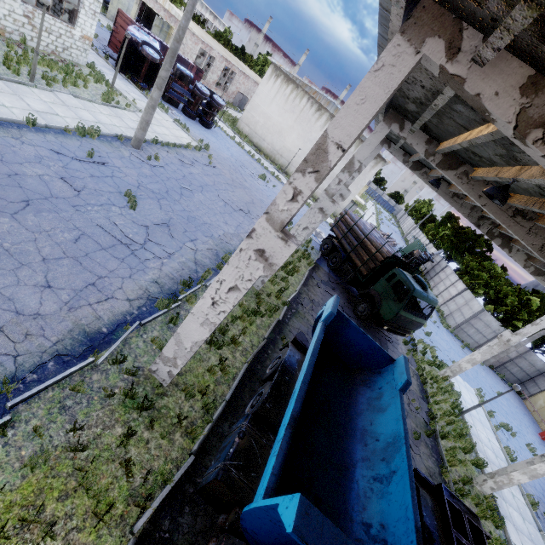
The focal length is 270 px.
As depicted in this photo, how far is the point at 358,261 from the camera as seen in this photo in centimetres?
1695

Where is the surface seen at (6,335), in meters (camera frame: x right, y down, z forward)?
(-5.21, 1.23, 5.34)

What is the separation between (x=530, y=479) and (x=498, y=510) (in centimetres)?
196

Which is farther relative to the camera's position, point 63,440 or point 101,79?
point 101,79

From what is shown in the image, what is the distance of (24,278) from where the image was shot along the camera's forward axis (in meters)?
6.32

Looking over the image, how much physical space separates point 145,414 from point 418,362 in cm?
1607

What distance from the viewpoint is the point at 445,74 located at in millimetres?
3119

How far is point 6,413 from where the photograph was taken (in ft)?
15.2

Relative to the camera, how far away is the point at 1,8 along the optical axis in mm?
13195

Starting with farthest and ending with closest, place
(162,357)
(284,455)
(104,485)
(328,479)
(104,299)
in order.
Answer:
(104,299) → (162,357) → (328,479) → (104,485) → (284,455)

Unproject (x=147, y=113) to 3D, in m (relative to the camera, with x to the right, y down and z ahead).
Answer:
(-6.03, -7.67, 13.16)

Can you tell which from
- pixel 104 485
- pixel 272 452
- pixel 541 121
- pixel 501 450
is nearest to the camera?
pixel 541 121

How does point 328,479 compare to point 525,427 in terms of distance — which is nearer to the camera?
point 328,479

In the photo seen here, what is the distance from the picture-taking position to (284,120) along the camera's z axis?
31.0 meters

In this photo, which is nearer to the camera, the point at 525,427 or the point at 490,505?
the point at 490,505

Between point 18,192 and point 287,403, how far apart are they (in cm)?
955

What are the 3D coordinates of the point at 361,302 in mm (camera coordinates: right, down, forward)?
(5271, 1791, 16141)

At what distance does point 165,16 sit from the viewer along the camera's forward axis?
3266cm

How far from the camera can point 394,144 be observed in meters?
14.6

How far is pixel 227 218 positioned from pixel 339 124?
1196cm

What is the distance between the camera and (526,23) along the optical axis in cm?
207

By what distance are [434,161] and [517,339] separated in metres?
13.6

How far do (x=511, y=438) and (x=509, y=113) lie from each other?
76.6 feet
